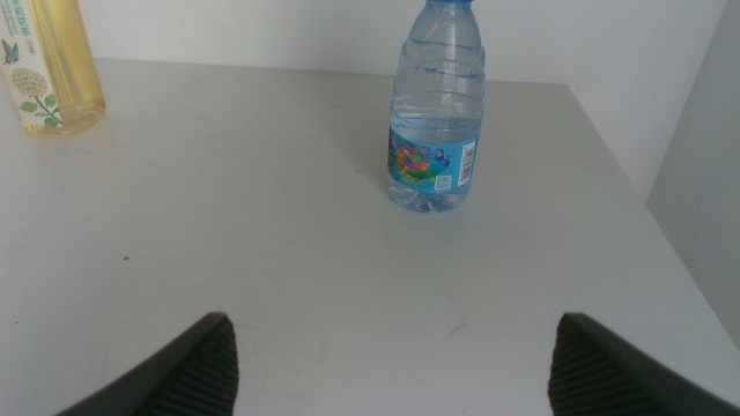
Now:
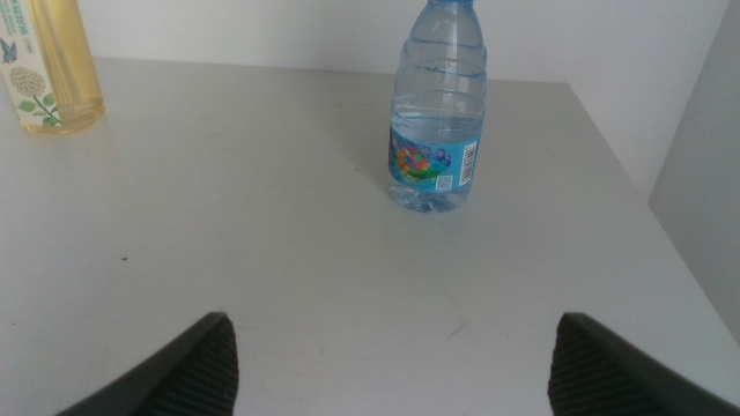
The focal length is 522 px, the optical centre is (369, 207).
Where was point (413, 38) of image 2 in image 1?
[412, 39]
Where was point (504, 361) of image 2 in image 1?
[502, 359]
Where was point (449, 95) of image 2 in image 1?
[447, 95]
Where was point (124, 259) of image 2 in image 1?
[125, 258]
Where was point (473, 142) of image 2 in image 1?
[472, 142]
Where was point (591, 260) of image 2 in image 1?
[589, 260]
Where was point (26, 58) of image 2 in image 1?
[27, 59]
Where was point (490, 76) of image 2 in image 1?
[488, 77]
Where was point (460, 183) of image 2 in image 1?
[459, 183]
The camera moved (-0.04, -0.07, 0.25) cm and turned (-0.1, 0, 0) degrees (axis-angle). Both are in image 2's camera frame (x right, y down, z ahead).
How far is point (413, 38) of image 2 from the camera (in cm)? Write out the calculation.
Match in image 1: (412, 39)
Lens distortion: small
Corrected for the turn = (412, 39) rotated by (0.1, 0, 0) degrees = (412, 38)
Shift in x = 412 - 413 = -1 px, too small to triangulate
Estimated depth ≈ 33.5 cm
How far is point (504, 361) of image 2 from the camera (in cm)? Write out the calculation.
Match in image 1: (502, 359)
Lens distortion: small
Corrected for the turn = (502, 359) rotated by (0.1, 0, 0) degrees = (502, 358)
Shift in y = 358 - 361 = -3 px, too small to triangulate
Estimated depth ≈ 28.5 cm
